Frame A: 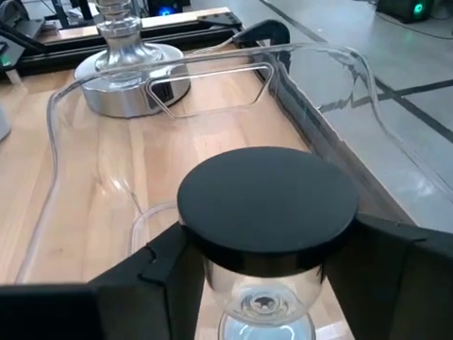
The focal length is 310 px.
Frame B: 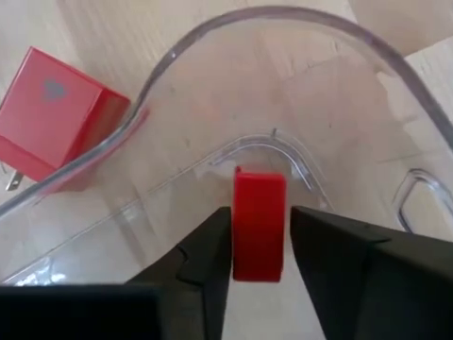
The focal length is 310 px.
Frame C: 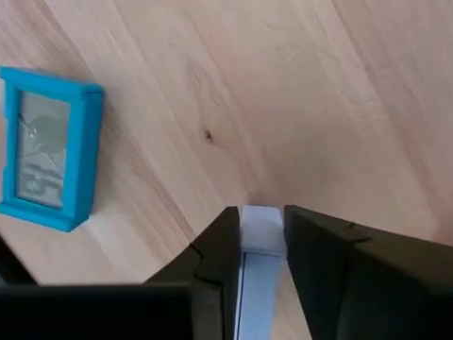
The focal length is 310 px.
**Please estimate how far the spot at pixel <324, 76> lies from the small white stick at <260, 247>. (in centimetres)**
6.9

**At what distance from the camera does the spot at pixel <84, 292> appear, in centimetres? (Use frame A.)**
3.5

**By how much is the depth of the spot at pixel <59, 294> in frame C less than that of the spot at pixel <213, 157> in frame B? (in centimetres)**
12.7

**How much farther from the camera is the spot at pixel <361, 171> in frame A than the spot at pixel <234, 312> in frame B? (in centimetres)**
7.3

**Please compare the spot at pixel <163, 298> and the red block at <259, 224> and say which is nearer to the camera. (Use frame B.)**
spot at pixel <163, 298>

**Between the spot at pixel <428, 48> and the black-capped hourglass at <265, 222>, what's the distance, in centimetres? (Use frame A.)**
290.2

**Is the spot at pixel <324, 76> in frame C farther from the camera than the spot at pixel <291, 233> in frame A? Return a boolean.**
true

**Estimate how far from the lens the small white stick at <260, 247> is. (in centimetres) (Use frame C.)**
9.3

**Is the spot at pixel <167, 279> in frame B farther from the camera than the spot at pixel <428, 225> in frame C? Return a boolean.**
false

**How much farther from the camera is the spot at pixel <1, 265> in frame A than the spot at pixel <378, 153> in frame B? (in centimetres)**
6.0

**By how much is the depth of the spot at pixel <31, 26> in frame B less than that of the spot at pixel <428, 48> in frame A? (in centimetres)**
215.4

